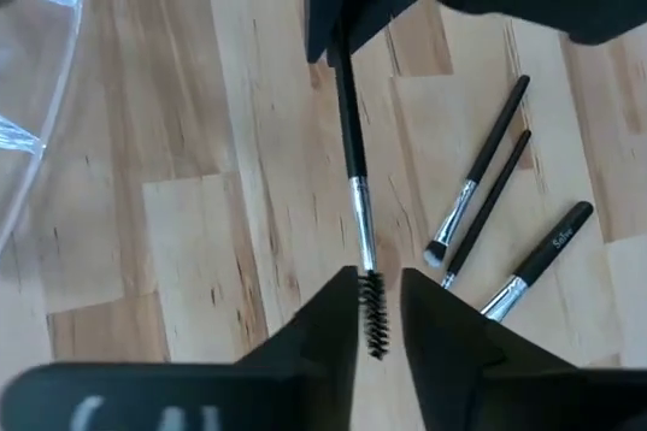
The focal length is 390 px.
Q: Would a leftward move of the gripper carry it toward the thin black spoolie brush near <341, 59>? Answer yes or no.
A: Yes.
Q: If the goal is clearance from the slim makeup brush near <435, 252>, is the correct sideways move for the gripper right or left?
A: Left.
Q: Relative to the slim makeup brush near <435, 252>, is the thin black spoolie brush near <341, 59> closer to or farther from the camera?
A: Closer.
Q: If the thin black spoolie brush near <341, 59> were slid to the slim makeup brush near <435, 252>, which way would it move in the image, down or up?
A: Down.
